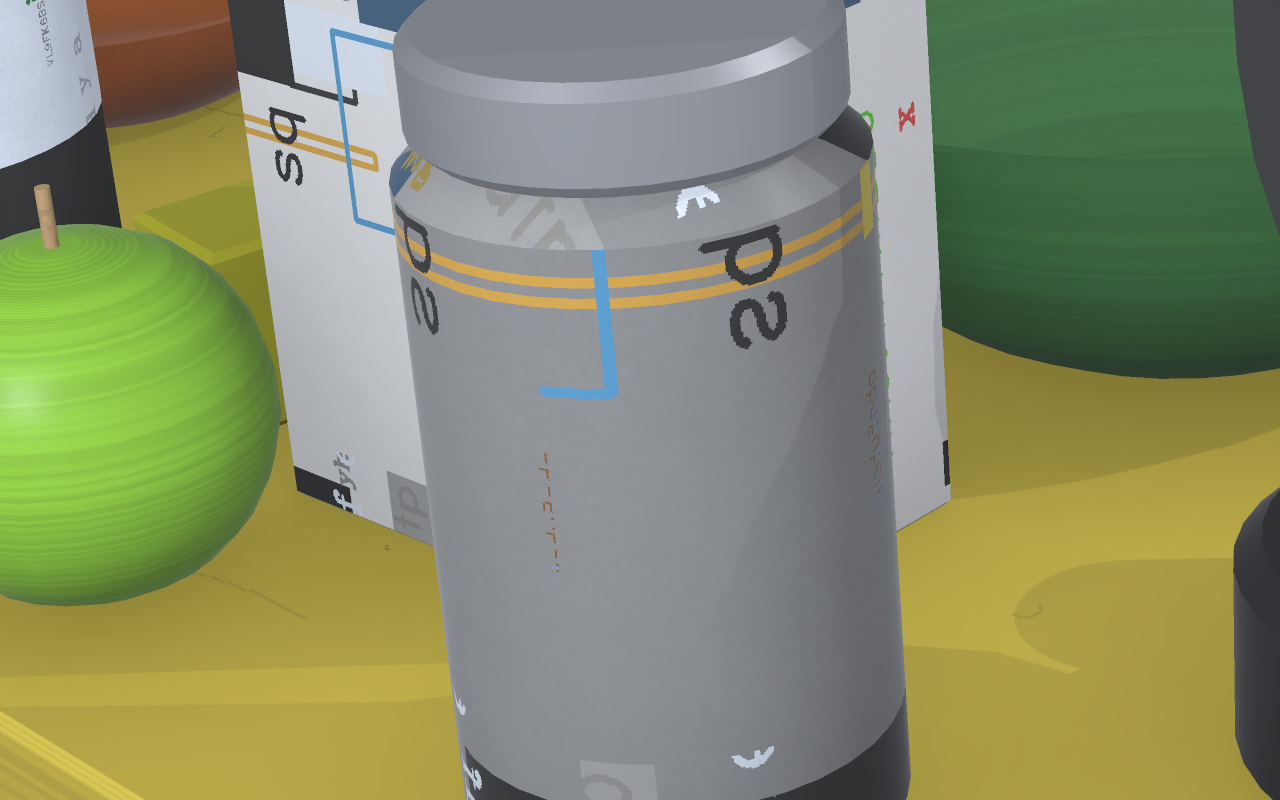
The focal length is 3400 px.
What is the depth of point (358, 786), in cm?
50.1
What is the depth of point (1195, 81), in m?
0.69
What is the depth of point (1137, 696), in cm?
50.5
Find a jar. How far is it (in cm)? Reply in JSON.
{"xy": [653, 398], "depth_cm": 42.2}
